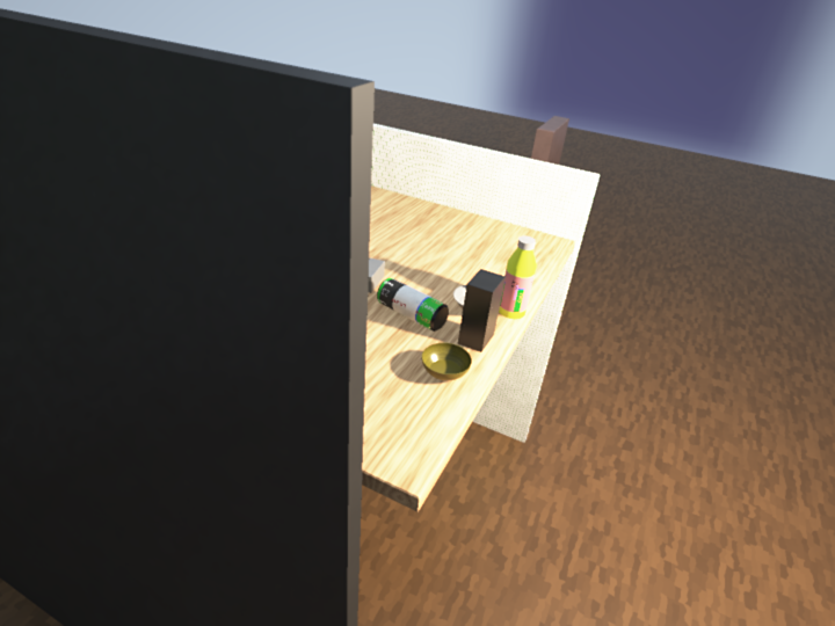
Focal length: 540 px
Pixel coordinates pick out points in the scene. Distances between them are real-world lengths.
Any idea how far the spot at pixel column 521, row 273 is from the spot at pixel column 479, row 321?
~14 centimeters

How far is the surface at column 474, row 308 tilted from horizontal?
~90 deg

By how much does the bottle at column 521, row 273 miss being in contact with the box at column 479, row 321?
~7 centimeters

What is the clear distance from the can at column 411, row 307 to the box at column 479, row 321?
~4 centimeters

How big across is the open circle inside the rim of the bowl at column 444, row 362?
~8 centimeters

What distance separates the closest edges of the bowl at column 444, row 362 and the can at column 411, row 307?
~6 centimeters

